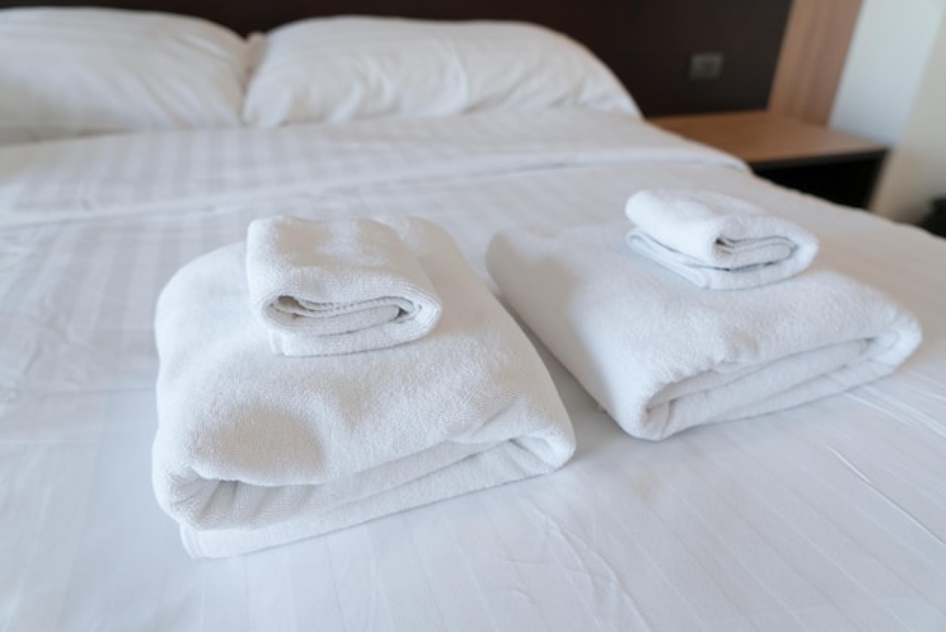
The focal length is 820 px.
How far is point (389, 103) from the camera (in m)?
1.310
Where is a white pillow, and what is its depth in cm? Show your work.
Position in the image: (422, 71)
Opposite edges: (253, 74), (609, 71)
Size in the image = sqrt((609 - 253)**2 + (74 - 71)**2) = 356 px
Physical size ~ 58.0 cm
Distance = focal length * physical size / size in the image = 820 * 58.0 / 356 = 133.6 cm
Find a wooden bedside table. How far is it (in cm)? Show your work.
Position in the image: (791, 153)
Opposite edges: (649, 120), (875, 177)
Size in the image = sqrt((875 - 649)**2 + (177 - 120)**2) = 233 px
Physical size ~ 46.7 cm
Distance = focal length * physical size / size in the image = 820 * 46.7 / 233 = 164.4 cm
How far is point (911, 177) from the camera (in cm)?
163.5
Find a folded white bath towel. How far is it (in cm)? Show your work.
Position in the image: (691, 330)
Opposite edges: (507, 300), (902, 360)
Size in the image = sqrt((902 - 507)**2 + (360 - 300)**2) = 400 px
Physical size ~ 35.9 cm
Distance = focal length * physical size / size in the image = 820 * 35.9 / 400 = 73.6 cm
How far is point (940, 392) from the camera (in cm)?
75.5
